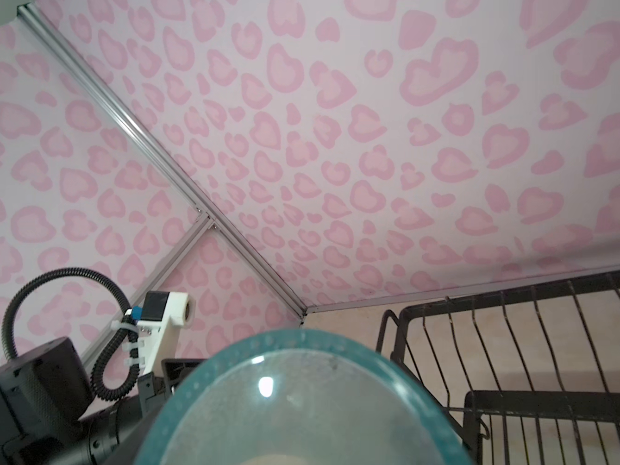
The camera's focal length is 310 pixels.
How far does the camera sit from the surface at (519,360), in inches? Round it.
About 19 in.
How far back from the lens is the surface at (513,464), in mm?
Its depth is about 401 mm.
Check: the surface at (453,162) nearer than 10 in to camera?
nope
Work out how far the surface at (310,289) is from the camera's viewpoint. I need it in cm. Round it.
The camera is 91 cm from the surface at (310,289).
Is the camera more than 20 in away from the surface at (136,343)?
nope
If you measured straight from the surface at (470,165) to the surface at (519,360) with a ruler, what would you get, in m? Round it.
Around 0.29 m, point to point.
